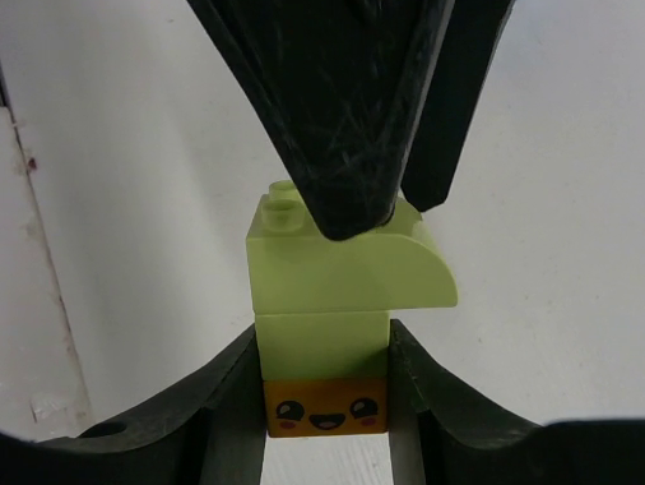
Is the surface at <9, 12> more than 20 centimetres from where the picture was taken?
yes
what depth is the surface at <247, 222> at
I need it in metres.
The surface at <247, 222> sits about 0.349 metres away.
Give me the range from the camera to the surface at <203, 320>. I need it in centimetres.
Roughly 32.4 centimetres.
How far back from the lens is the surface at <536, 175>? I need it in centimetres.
I'd estimate 40.7 centimetres.
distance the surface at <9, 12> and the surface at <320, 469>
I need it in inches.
I'd say 14.6 inches.
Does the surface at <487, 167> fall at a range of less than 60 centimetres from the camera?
yes
